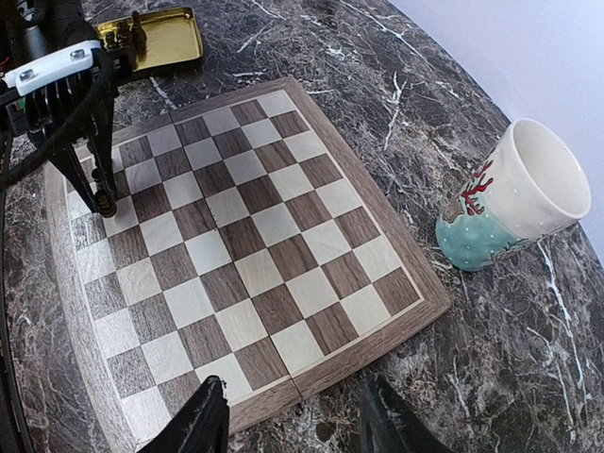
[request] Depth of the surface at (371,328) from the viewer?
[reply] 22.7 cm.
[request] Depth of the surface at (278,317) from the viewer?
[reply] 22.5 cm.
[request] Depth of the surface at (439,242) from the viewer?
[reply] 29.9 cm.
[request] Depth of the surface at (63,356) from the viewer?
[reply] 20.6 cm.
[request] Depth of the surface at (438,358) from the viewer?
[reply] 25.1 cm.
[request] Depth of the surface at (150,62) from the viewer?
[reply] 36.9 cm.
